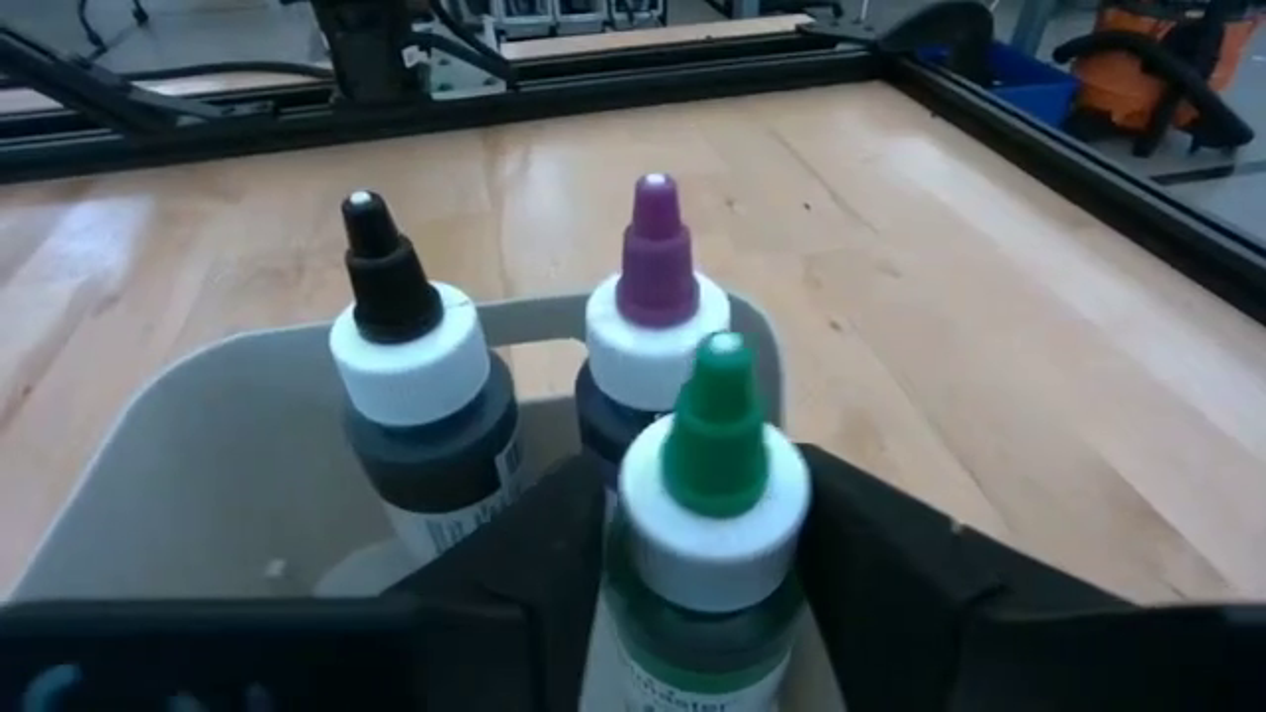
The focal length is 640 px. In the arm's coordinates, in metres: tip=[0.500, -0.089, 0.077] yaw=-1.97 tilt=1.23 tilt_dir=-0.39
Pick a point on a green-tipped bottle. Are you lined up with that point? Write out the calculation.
Green-tipped bottle: pixel (707, 517)
Going straight down, the gripper lands at: (692, 687)
Error right in the image ~ 0.000 m
Error up in the image ~ -0.020 m, ignoring height (the point only appears above the landing spot because of the viewpoint)
Image right, in the arm's axes = (cos(yaw), sin(yaw)) = (cos(-1.97), sin(-1.97)) = (-0.389, -0.921)
Image up, in the arm's axes = (-sin(yaw), cos(yaw)) = (0.921, -0.389)
Move = error right * image right + error up * image up = 0.000 * (-0.389, -0.921) + (-0.020) * (0.921, -0.389) = (-0.018, 0.008) m
Target = tip + move = (0.500, -0.089) + (-0.018, 0.008) = (0.482, -0.081) m
Length of the move = sqrt((-0.018)**2 + 0.008**2) = 0.01970 m
Lined up (within 0.02 m)? 0.01970 < 0.02, so yes
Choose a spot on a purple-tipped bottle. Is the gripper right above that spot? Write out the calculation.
Purple-tipped bottle: pixel (649, 325)
Going straight down, the gripper lands at: (692, 687)
Error right in the image ~ -0.007 m
Error up in the image ~ 0.020 m
Image right, in the arm's axes = (cos(yaw), sin(yaw)) = (cos(-1.97), sin(-1.97)) = (-0.389, -0.921)
Image up, in the arm's axes = (-sin(yaw), cos(yaw)) = (0.921, -0.389)
Move = error right * image right + error up * image up = -0.007 * (-0.389, -0.921) + 0.020 * (0.921, -0.389) = (0.021, -0.001) m
Target = tip + move = (0.500, -0.089) + (0.021, -0.001) = (0.521, -0.090) m
Length of the move = sqrt(0.021**2 + (-0.001)**2) = 0.021 m
Lined up (within 0.02 m)? 0.021 >= 0.02, so no
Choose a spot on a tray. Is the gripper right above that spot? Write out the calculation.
Tray: pixel (137, 445)
Going straight down, the gripper lands at: (692, 687)
Error right in the image ~ -0.110 m
Error up in the image ~ 0.013 m
Image right, in the arm's axes = (cos(yaw), sin(yaw)) = (cos(-1.97), sin(-1.97)) = (-0.389, -0.921)
Image up, in the arm's axes = (-sin(yaw), cos(yaw)) = (0.921, -0.389)
Move = error right * image right + error up * image up = -0.110 * (-0.389, -0.921) + 0.013 * (0.921, -0.389) = (0.055, 0.096) m
Target = tip + move = (0.500, -0.089) + (0.055, 0.096) = (0.555, 0.007) m
Length of the move = sqrt(0.055**2 + 0.096**2) = 0.111 m
Lined up (within 0.02 m)? 0.111 >= 0.02, so no
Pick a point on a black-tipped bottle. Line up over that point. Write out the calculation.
Black-tipped bottle: pixel (412, 396)
Going straight down, the gripper lands at: (692, 687)
Error right in the image ~ -0.050 m
Error up in the image ~ 0.011 m
Image right, in the arm's axes = (cos(yaw), sin(yaw)) = (cos(-1.97), sin(-1.97)) = (-0.389, -0.921)
Image up, in the arm's axes = (-sin(yaw), cos(yaw)) = (0.921, -0.389)
Move = error right * image right + error up * image up = -0.050 * (-0.389, -0.921) + 0.011 * (0.921, -0.389) = (0.030, 0.042) m
Target = tip + move = (0.500, -0.089) + (0.030, 0.042) = (0.530, -0.047) m
Length of the move = sqrt(0.030**2 + 0.042**2) = 0.052 m
Lined up to begin with (within 0.02 m)? 0.052 >= 0.02, so no
